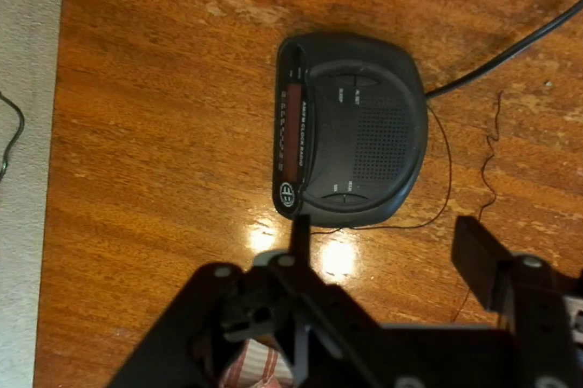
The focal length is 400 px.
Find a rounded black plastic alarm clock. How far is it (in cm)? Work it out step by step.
Position in the image: (338, 134)
Edges: (348, 227), (353, 34)
Apparent span = √((353 - 348)² + (227 - 34)²) = 193 px
Real span ≈ 13.5 cm
Distance from the camera = focal length · real span / apparent span = 400 · 13.5 / 193 = 28.0 cm
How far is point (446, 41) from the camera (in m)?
0.29
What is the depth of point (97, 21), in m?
0.29
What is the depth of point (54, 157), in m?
0.32
